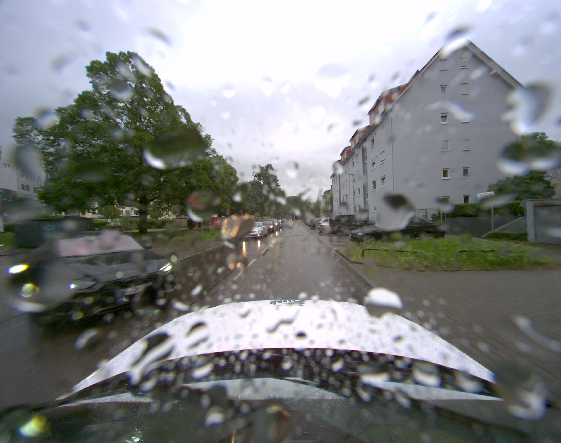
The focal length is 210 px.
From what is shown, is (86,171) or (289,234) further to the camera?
(289,234)

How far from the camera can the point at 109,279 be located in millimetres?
3376

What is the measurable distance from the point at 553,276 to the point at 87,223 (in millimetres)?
20365

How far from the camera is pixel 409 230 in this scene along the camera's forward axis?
33.1 feet

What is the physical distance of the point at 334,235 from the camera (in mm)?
16378

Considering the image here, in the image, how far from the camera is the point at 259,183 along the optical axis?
121ft

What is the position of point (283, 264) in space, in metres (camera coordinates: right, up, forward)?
(-0.04, -1.45, 7.02)

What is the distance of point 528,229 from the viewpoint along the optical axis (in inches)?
363

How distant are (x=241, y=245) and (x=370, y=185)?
20086 millimetres

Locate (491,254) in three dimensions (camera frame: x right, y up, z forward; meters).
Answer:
(5.72, -0.93, 5.79)

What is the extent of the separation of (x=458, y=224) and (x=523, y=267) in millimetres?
11361

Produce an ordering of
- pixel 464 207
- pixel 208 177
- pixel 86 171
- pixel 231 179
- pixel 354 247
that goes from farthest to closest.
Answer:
pixel 231 179 → pixel 208 177 → pixel 464 207 → pixel 86 171 → pixel 354 247

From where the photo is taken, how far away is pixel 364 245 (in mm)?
8509

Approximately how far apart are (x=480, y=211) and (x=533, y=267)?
12568 mm

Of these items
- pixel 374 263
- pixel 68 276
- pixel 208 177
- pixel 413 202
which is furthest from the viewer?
pixel 413 202

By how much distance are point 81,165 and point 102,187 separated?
5.16 feet

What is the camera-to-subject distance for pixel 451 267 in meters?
5.48

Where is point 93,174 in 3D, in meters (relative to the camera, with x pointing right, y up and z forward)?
(-11.99, 2.87, 13.21)

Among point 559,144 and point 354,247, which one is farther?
point 559,144

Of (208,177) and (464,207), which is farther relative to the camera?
(208,177)

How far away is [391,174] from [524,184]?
964 cm

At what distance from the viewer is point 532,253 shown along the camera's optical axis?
5.64 meters

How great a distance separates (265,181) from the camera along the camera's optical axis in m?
39.2
